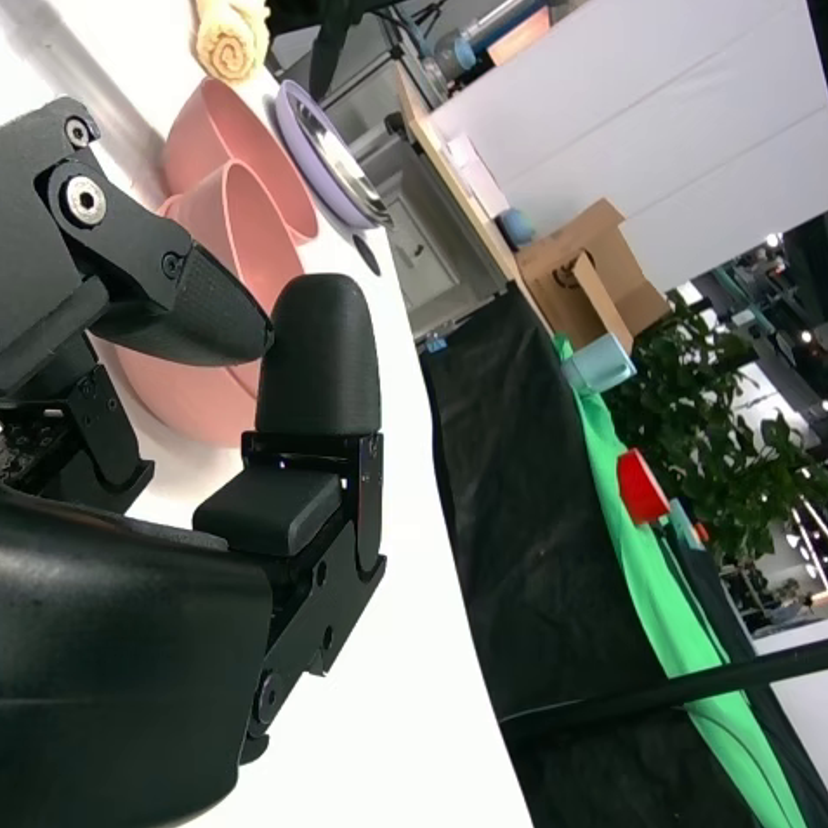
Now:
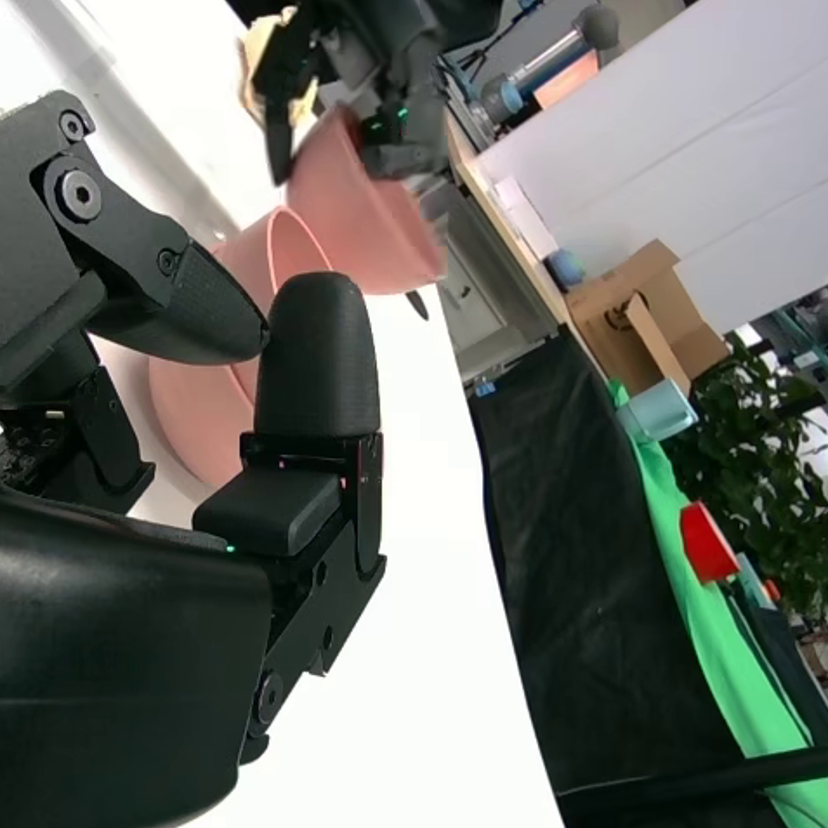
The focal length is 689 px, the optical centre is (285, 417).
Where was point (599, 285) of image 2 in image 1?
[548, 244]
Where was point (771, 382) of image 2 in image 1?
[709, 339]
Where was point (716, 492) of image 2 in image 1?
[656, 445]
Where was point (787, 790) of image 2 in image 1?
[703, 704]
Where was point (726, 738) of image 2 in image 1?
[652, 663]
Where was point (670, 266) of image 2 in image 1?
[616, 225]
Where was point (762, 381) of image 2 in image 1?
[701, 337]
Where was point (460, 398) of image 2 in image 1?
[413, 355]
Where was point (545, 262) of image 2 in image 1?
[497, 221]
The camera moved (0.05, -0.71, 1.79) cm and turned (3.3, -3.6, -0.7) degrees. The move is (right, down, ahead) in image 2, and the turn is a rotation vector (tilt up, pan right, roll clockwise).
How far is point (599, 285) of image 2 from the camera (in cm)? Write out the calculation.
Same point in image 1: (548, 244)
Lens distortion: small
Without the rotation = (548, 244) rotated by (-3.3, 3.6, 0.7) degrees = (597, 285)
Disparity in x = 597 - 599 = -2 px, too small to triangulate
Depth: about 202.6 cm
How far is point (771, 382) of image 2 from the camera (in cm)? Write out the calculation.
Same point in image 1: (709, 339)
Lens distortion: small
Without the rotation = (709, 339) rotated by (-3.3, 3.6, 0.7) degrees = (770, 382)
Disparity in x = 770 - 771 = -1 px, too small to triangulate
Depth: about 361.3 cm
